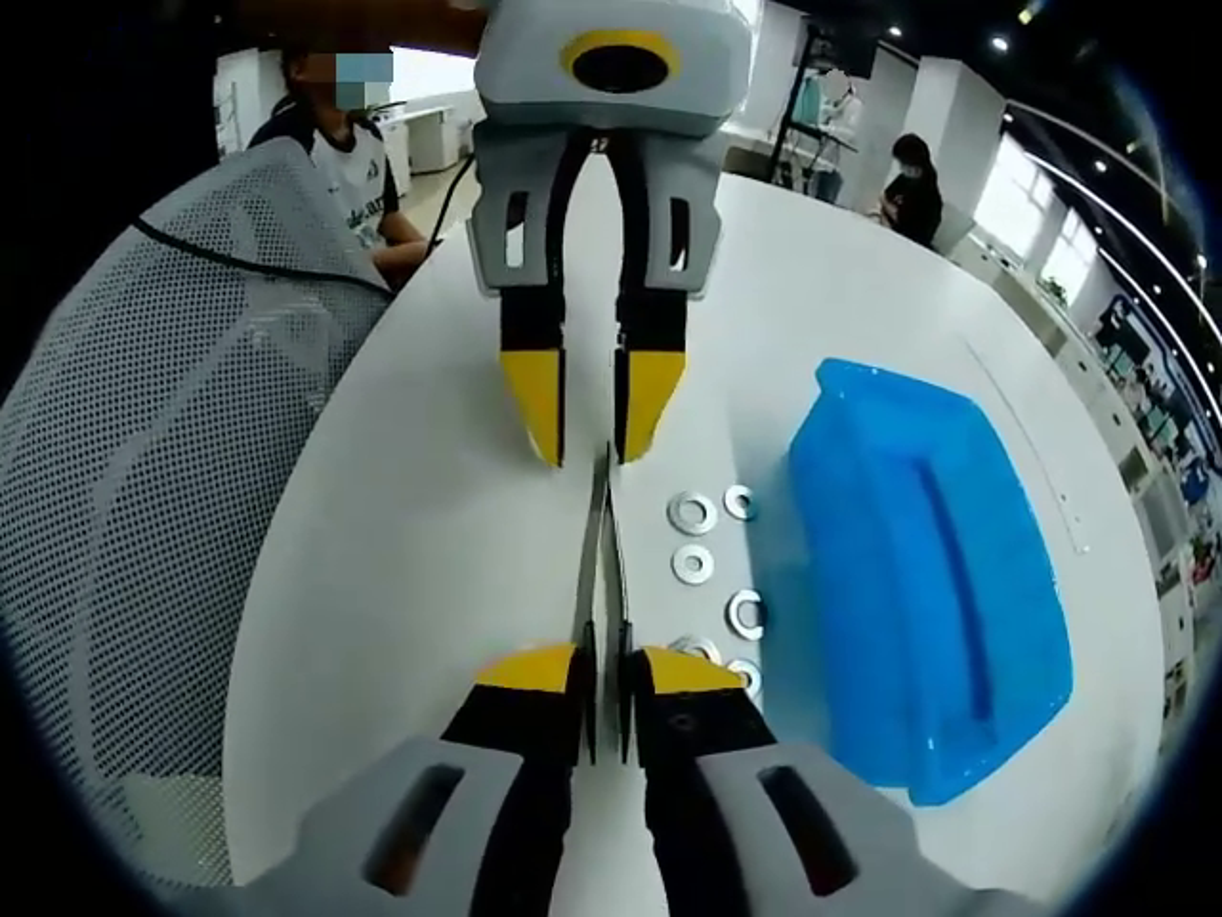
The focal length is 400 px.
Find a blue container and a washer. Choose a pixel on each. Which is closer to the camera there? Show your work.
Blue container: at (936, 635), depth ≈ 12.9 cm
Washer: at (690, 497), depth ≈ 16.3 cm
Comparison: 12.9 < 16.3
Closer: blue container
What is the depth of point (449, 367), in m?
0.20
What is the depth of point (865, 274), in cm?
37.0
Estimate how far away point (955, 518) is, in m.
0.16
